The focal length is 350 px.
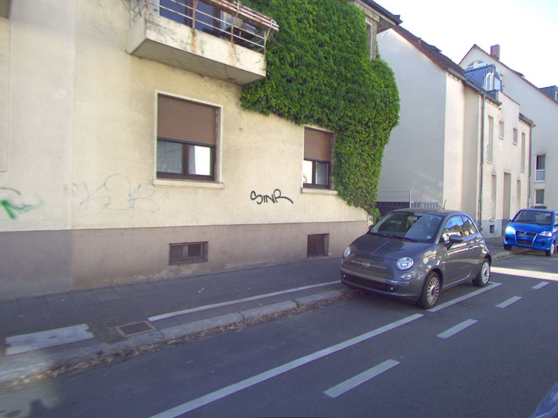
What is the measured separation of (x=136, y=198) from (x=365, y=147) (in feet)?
20.3

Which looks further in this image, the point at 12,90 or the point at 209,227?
the point at 209,227

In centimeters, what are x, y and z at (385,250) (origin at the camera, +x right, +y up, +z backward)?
(168, -63, -539)

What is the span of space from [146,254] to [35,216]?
1.74 metres

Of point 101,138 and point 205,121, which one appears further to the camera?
point 205,121

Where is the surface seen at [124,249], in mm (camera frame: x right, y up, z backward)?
(-2664, -671, -6105)

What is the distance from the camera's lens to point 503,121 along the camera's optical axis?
17.5 metres

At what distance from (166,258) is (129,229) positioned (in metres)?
0.86

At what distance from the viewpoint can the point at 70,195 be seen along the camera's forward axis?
561 cm

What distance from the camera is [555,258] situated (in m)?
10.2

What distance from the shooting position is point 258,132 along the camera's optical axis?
25.6ft

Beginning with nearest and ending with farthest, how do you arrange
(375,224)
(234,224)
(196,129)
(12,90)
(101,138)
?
(12,90)
(101,138)
(375,224)
(196,129)
(234,224)

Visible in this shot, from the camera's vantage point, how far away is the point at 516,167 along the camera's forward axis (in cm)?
1849

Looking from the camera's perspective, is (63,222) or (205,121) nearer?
(63,222)

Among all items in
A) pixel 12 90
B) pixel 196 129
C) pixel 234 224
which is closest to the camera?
pixel 12 90

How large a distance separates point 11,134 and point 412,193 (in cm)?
1460

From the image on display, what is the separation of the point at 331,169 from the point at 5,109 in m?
7.00

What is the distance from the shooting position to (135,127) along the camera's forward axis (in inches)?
243

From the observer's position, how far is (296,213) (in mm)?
8631

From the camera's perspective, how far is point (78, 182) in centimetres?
567

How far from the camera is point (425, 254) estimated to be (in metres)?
5.19

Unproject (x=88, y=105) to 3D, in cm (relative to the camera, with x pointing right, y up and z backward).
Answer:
(-306, 161, -570)

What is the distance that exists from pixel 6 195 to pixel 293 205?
5.44 metres
